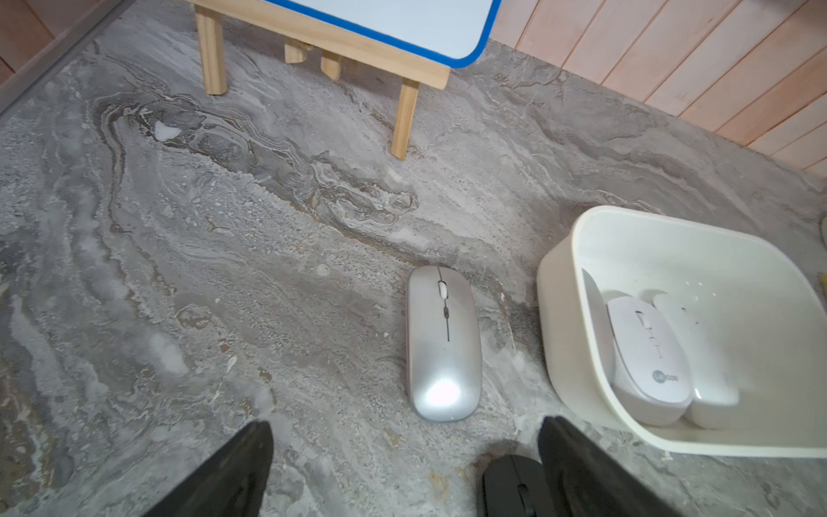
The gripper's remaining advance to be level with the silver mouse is 0.096 m.
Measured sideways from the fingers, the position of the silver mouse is 0.026 m right.
